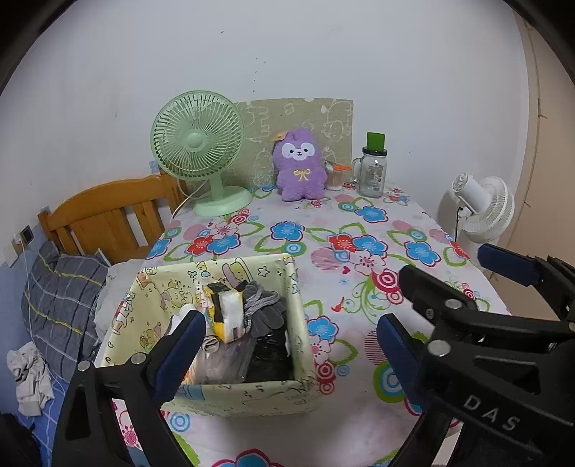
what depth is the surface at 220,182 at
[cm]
57.8 cm
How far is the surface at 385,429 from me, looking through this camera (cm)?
16.1 cm
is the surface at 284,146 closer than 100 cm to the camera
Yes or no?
yes
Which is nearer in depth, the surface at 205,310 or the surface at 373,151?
the surface at 205,310
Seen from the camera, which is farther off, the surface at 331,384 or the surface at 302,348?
the surface at 331,384
